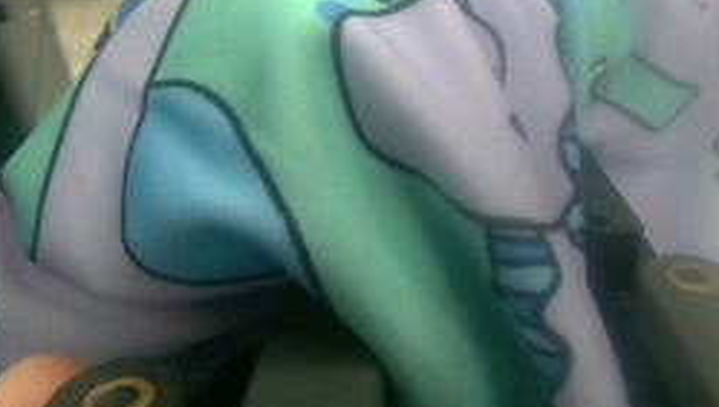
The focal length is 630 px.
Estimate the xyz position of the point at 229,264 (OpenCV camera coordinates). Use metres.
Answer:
(-0.016, 0.007, 0.078)

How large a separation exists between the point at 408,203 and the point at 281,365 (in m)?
0.022

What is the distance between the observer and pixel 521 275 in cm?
6.7

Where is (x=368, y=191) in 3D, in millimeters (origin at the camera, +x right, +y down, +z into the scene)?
(1, -1, 67)

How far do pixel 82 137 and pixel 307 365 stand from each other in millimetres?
41

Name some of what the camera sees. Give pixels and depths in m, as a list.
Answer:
- cloth [376,148]: 0.068 m

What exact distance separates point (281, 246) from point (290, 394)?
16 millimetres

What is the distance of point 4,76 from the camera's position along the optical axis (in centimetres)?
125.4

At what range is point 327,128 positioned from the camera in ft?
0.221

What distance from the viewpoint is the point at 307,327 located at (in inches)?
2.88

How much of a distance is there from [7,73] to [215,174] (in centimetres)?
137.8

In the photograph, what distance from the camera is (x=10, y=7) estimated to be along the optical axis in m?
1.258

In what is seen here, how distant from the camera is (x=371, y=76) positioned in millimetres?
66

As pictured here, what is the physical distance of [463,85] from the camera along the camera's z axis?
2.63 inches

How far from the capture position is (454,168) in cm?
6.5
